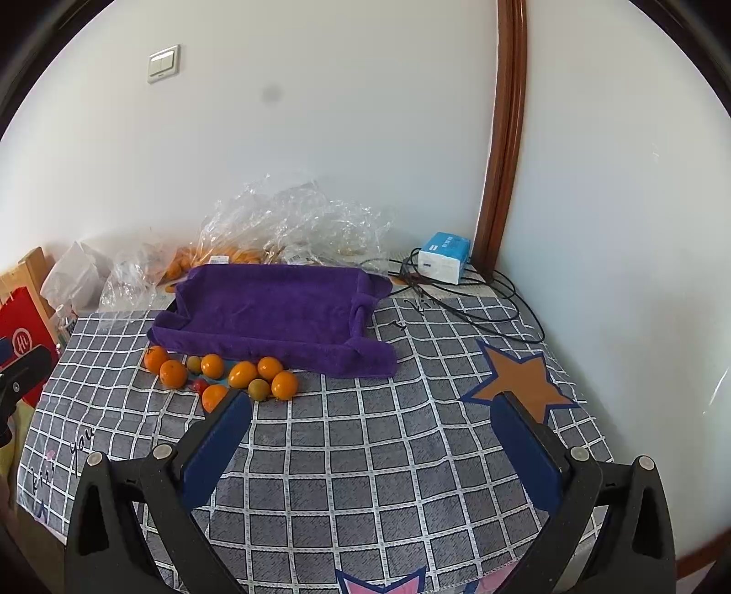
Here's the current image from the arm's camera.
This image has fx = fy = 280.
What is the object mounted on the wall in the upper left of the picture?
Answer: A light switch.
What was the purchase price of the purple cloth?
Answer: The photo cannot show this.
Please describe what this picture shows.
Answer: Two dark gripper fingers extend over a surface with a grey checked covering, on which lie a purple cloth, orange and brownish round fruits, clear plastic bags, black cables and a blue and white box, against white walls.
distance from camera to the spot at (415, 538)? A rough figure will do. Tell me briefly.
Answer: 8 inches, roughly.
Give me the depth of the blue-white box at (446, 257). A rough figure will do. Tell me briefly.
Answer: Looks like 21 inches.
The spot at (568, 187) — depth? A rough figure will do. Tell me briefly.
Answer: Roughly 15 inches from the viewpoint.
